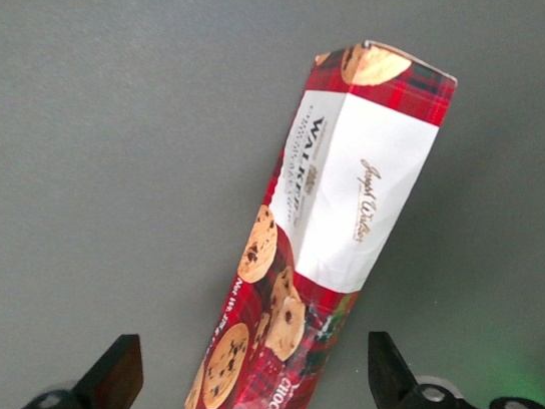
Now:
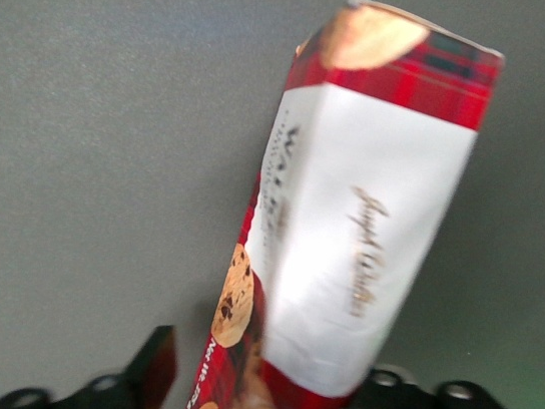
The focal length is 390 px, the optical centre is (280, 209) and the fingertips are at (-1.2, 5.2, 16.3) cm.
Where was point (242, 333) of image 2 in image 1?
[266, 270]
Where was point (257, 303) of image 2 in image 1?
[281, 246]
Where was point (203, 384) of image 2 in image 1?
[231, 313]
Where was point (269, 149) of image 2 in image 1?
[295, 134]
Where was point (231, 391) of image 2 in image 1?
[259, 310]
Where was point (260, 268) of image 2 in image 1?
[284, 220]
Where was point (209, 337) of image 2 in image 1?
[236, 277]
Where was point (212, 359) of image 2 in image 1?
[239, 293]
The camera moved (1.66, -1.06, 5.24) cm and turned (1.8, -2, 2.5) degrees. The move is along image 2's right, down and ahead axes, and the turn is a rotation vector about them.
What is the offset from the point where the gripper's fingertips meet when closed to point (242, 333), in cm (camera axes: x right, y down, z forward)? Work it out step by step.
Match in image 1: (266, 270)
Lens distortion: small
Without the rotation = (266, 270) rotated by (-1.8, 2, -2.5) degrees = (283, 283)
Parallax in y = 283 - 333 = -50 px
Pixels from centre = 283 - 209 = 74 px
Depth = (focal length * move down - pixels from centre * move ahead) / parallax = (390 * (-1.06) - 74 * 5.24) / (-50) = (-413.4 - 387.76) / (-50) = -801.16 / (-50) = 16.0 cm
Right of the camera = (x - centre x) * depth / focal length = (242 - 280) * 16.0 / 390 = -1.6 cm
Down from the camera = (y - centre y) * depth / focal length = (333 - 209) * 16.0 / 390 = 5.1 cm
Offset = (right, down, depth) - fingertips = (-1.6, 5.1, 16.0) - (-1.2, 5.2, 16.3) = (-0.4, -0.1, -0.3) cm
If I closed now, would that point be between the fingertips? yes
